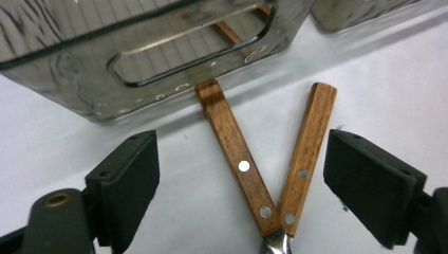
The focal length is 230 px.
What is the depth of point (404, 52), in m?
0.174
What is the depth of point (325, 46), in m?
0.172
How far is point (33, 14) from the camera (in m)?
0.134
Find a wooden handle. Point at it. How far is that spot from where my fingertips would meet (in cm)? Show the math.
Where the fingertips would meet: pixel (243, 142), depth ≈ 11.4 cm
Wooden handle: pixel (209, 92), depth ≈ 14.8 cm
Ahead = object depth - fingertip depth = 14.8 - 11.4 = 3.4 cm
Right of the fingertips ≈ -1.9 cm
Down from the fingertips ≈ -3.0 cm
Total distance = √(ahead² + right² + down²) = √(3.4² + (-1.9)² + (-3.0)²) = 4.9 cm
